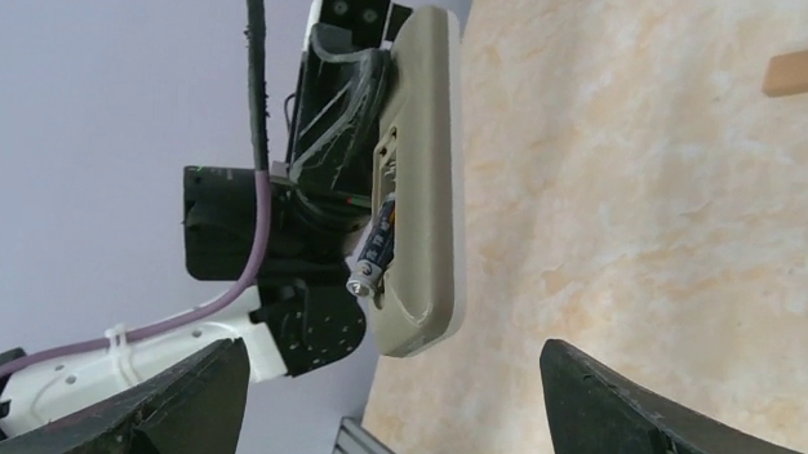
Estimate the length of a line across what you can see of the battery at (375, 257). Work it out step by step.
Physical size ≈ 3.1 cm
Opposite edges: (358, 296), (394, 215)
Size in pixels = √((394 − 358)² + (296 − 215)²) = 89 px
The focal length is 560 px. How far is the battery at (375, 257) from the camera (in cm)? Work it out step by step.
Distance from the camera = focal length × physical size / size in pixels = 560 × 3.1 / 89 = 19.5 cm
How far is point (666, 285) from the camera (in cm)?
42.5
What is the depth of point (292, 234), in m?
0.363
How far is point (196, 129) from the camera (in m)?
0.741
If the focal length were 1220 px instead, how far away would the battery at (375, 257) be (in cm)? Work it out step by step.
Distance from the camera = focal length × physical size / size in pixels = 1220 × 3.1 / 89 = 42.5 cm
